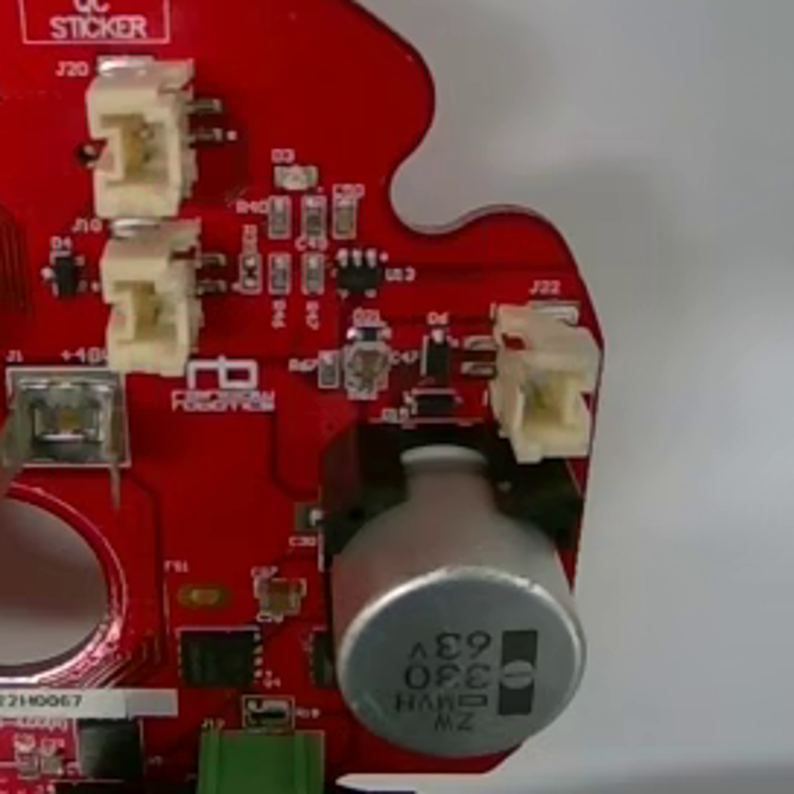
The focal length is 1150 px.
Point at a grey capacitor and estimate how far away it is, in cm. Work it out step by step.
Position in the image: (410, 649)
Edge pixels: (443, 446), (467, 758)
Apparent size = √((467 − 443)² + (758 − 446)²) = 313 px
True size ≈ 2.3 cm
Depth = focal length × true size / apparent size = 1150 × 2.3 / 313 = 8.5 cm
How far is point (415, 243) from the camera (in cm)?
8.6
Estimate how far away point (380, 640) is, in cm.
8.0
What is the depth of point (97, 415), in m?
0.091
